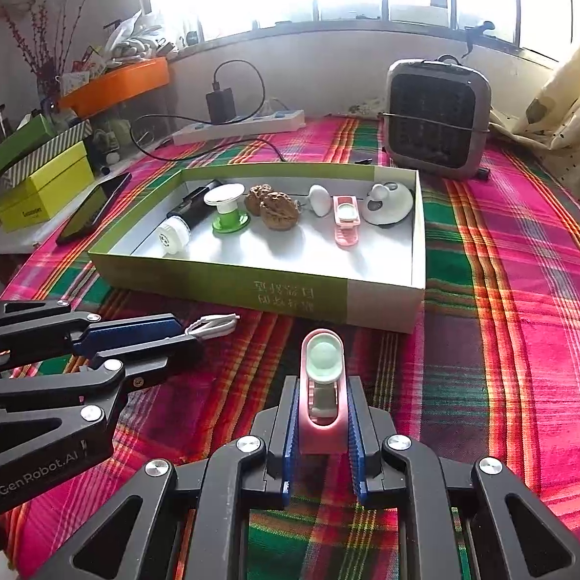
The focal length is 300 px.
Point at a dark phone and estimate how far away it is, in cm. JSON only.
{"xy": [97, 203], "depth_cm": 31.7}
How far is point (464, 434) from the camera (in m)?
0.122
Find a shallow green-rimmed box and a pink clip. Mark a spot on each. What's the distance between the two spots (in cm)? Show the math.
Shallow green-rimmed box: pixel (365, 296), depth ≈ 14.8 cm
Pink clip: pixel (327, 437), depth ≈ 10.0 cm
Gap in the image plane ≈ 5.6 cm
Depth gap = 14.8 − 10.0 = 4.8 cm
Total distance = √(gap in the image plane² + depth gap²) = √(5.6² + 4.8²) = 7.4 cm
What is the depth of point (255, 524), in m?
0.102
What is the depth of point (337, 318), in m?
0.166
